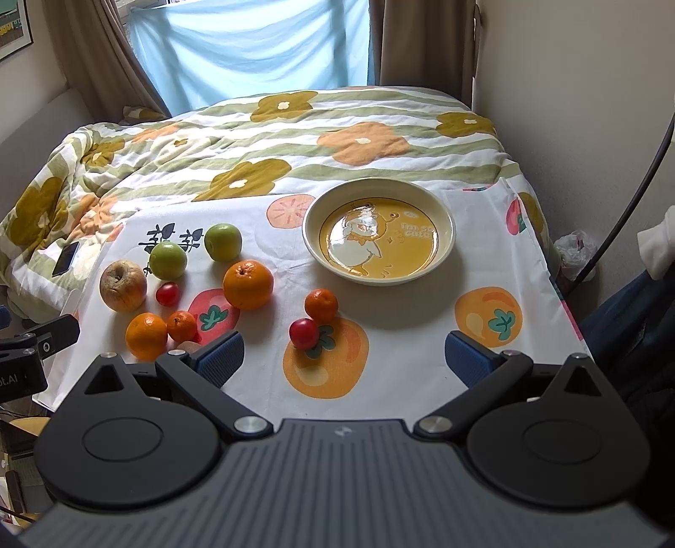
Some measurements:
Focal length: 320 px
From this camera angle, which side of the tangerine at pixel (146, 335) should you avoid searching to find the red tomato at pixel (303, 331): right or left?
left

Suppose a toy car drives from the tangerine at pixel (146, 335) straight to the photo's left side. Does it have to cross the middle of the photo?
no

